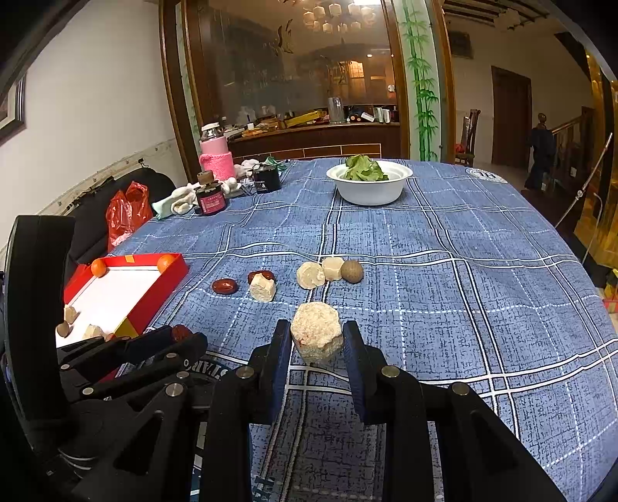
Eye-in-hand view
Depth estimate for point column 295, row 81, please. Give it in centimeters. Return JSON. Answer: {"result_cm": 109.5}
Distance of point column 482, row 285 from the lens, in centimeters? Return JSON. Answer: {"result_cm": 20.4}
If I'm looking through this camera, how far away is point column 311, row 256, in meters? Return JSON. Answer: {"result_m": 0.283}
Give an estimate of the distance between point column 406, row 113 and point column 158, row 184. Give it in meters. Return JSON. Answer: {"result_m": 1.495}
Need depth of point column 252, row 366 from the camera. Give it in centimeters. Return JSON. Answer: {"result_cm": 8.4}
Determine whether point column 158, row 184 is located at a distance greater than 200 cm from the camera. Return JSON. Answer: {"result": false}
